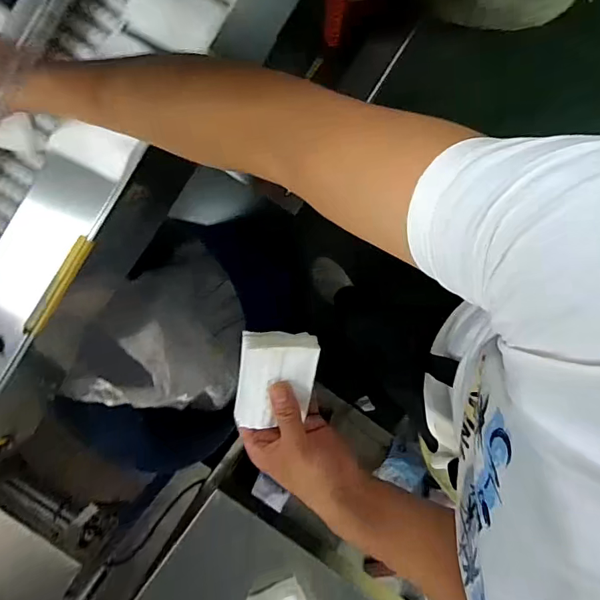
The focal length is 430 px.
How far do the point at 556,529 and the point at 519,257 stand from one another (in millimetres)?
124

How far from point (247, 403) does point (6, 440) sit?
476 millimetres

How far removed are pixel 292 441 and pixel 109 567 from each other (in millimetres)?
912

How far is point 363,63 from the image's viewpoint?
123.0 centimetres

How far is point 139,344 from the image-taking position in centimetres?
84.1

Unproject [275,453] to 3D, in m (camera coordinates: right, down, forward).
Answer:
(-0.018, 0.147, 0.446)

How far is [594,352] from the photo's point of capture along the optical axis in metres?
0.149

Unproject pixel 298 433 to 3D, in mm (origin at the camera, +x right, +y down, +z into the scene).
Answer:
(4, 127, 436)

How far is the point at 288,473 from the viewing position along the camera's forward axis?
0.436 meters

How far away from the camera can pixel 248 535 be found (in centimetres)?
79.0

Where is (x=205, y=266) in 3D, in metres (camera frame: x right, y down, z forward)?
(-0.249, -0.101, 1.245)

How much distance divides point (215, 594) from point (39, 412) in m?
0.405

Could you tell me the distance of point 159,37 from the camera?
512 millimetres

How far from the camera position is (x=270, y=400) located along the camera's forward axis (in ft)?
1.453

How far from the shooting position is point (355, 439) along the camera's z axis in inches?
45.87

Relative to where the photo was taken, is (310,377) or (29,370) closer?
(310,377)

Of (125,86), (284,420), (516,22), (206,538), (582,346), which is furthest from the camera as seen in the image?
(516,22)

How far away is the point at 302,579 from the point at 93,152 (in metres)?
0.619

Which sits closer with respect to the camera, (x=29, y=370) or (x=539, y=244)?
(x=539, y=244)

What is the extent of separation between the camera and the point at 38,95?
1.262 ft

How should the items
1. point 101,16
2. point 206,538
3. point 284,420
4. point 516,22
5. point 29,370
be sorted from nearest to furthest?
point 284,420 → point 101,16 → point 29,370 → point 206,538 → point 516,22

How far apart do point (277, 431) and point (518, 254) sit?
0.333 metres
